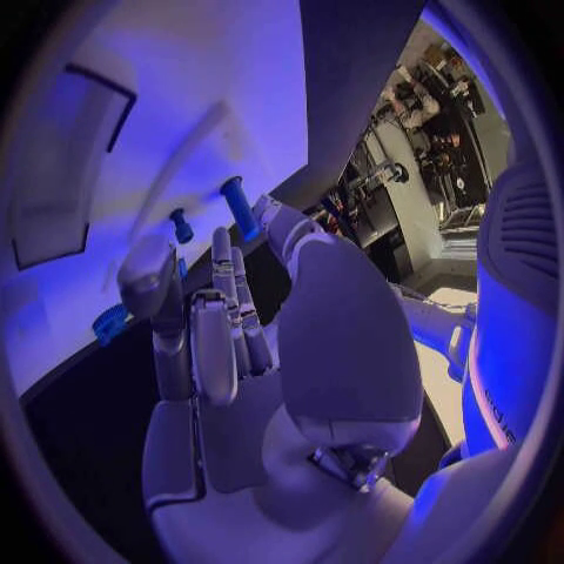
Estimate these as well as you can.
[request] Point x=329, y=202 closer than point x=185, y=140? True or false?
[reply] False
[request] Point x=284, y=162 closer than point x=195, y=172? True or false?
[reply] False
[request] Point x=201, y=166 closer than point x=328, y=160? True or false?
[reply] True
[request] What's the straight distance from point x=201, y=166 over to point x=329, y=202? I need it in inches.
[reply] 22.8
